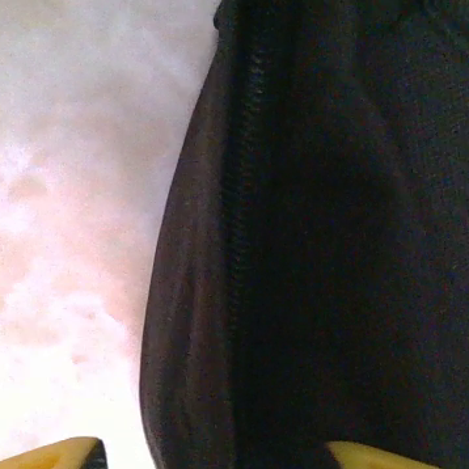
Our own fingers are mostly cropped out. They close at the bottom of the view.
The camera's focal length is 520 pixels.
Find: distance between gripper tips and the large soft black fabric backpack seen at (x=397, y=260). I need it in millimeters. Return JSON.
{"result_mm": 141}
